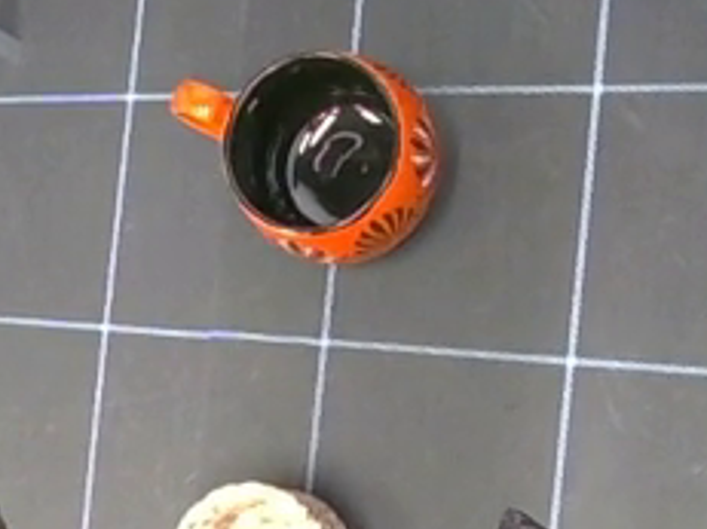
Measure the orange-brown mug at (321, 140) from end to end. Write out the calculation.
Actual span ~ 8.6 cm
Edge pixels: (272, 69), (396, 247)
Span in pixels = sqrt((396 - 272)**2 + (247 - 69)**2) = 217 px
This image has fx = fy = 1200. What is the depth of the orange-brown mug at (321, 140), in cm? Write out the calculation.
Distance from the camera = focal length * actual span / span in pixels = 1200 * 8.6 / 217 = 47.6 cm
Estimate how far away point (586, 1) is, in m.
0.48
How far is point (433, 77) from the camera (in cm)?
50.2
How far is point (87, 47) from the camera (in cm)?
57.0
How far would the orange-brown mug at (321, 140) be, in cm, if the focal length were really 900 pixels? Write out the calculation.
Distance from the camera = focal length * actual span / span in pixels = 900 * 8.6 / 217 = 35.7 cm
